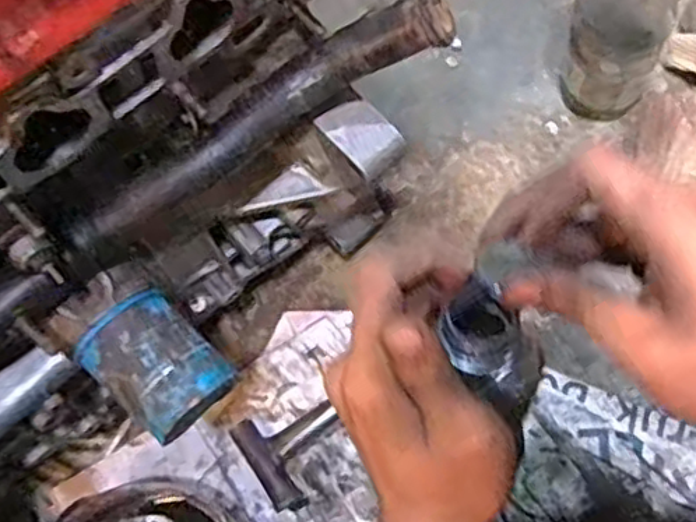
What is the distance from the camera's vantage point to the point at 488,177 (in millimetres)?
795

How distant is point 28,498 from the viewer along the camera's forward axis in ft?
2.580

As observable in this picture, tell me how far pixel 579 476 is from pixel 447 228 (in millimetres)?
270

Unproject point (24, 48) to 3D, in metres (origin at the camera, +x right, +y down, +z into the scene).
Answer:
(-0.133, -0.091, 0.370)

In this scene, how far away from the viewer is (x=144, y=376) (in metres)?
0.523

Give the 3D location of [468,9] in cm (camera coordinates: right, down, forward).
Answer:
(12.8, -26.1, 81.8)

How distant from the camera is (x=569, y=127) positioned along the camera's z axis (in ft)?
2.570

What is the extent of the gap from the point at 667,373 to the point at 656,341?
0.51 inches

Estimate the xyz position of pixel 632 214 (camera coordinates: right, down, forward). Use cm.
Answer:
(10.2, -1.7, 27.3)

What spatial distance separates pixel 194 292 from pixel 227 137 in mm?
231

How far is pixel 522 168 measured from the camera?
2.592ft

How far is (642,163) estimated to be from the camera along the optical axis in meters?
0.747

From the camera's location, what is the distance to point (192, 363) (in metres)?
0.534

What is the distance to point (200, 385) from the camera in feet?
1.727

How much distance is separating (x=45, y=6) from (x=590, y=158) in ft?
0.776

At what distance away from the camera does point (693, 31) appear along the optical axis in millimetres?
742
